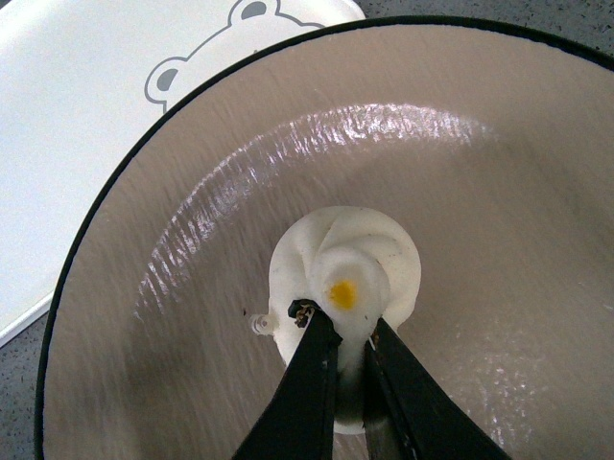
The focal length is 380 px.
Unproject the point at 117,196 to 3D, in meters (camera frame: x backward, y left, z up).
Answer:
(-0.147, 0.073, 0.015)

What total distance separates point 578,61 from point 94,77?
0.282m

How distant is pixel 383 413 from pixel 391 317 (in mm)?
32

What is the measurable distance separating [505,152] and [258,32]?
0.545 feet

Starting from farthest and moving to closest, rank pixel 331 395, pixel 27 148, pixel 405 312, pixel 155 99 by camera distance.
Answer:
1. pixel 27 148
2. pixel 155 99
3. pixel 405 312
4. pixel 331 395

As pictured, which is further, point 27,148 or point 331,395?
point 27,148

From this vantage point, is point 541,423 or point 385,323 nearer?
point 385,323

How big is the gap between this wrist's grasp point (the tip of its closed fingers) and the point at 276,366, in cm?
4.5

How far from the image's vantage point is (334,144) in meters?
0.146

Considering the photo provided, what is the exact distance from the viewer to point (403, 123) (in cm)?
13.8

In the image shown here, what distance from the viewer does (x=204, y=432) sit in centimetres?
13.0

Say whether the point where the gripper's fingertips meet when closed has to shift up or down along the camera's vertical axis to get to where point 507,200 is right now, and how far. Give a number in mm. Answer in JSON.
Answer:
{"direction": "up", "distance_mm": 30}

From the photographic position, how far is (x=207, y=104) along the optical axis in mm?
147

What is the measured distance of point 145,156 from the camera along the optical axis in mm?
148

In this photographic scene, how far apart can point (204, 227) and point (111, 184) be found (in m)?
0.039

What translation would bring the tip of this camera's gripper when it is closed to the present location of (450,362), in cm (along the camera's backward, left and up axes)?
(-1.5, -3.4, -2.1)

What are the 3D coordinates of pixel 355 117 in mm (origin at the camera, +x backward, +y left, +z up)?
(-143, -18, 44)

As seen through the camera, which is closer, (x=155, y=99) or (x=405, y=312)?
(x=405, y=312)

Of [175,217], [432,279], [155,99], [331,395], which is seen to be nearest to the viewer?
[331,395]

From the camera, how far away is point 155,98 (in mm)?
237

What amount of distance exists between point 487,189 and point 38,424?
0.168 metres

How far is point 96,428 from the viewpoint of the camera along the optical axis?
127 mm

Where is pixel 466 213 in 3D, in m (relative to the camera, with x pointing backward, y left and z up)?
(-0.128, -0.054, 0.007)

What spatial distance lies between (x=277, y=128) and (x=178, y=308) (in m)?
0.079

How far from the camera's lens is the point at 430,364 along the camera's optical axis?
118 millimetres

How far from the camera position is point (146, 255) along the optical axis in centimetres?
14.7

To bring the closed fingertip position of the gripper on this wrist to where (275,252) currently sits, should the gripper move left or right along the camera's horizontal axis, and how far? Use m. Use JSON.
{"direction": "left", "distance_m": 0.019}
